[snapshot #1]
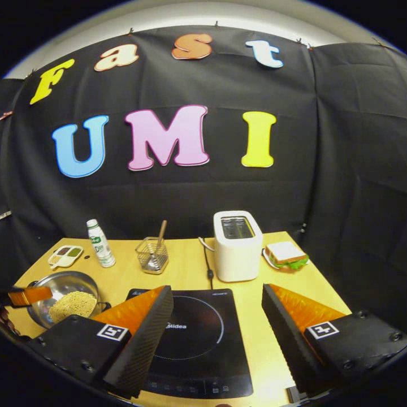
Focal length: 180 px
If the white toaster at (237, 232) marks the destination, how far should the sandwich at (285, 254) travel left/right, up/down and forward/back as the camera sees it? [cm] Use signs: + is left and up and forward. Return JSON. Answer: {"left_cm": 15.8, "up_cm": 8.9, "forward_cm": -0.4}
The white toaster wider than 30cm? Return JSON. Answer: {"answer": false}
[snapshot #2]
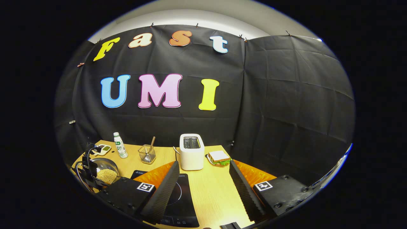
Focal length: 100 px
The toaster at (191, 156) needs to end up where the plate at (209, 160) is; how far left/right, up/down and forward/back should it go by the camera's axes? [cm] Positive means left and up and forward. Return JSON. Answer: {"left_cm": -9.2, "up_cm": -9.1, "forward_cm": 13.0}
